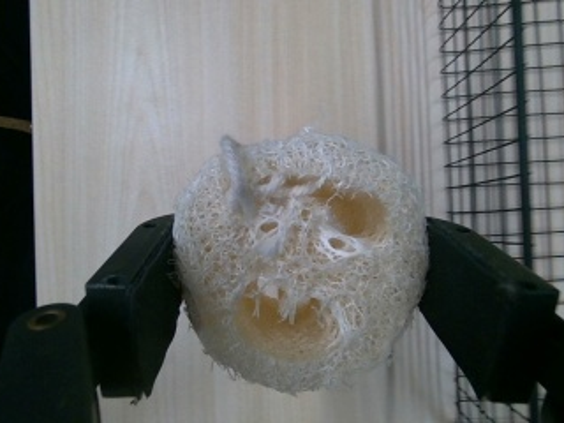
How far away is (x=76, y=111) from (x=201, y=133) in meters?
0.079

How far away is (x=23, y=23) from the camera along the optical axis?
0.325 m

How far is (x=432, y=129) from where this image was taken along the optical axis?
22.3cm

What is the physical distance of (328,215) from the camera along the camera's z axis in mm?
73

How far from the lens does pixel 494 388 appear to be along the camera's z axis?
0.071 m

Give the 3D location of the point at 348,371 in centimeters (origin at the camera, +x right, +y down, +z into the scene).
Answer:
(1.3, 3.1, 7.6)

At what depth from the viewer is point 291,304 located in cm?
7.4

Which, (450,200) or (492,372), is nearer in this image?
(492,372)

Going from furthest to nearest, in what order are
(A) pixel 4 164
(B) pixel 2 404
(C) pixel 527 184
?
(A) pixel 4 164 → (C) pixel 527 184 → (B) pixel 2 404

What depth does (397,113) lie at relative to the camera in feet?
0.732

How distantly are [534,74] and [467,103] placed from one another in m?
0.038

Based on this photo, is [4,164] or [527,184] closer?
[527,184]

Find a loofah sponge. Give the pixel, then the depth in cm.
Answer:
(298,259), 7.2 cm

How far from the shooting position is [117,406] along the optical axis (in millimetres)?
221

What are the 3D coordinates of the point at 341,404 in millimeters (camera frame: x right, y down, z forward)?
(33, 110, 219)

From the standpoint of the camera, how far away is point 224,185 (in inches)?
2.70

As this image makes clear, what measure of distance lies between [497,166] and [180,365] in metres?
0.215

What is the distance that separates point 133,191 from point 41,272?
0.246 ft
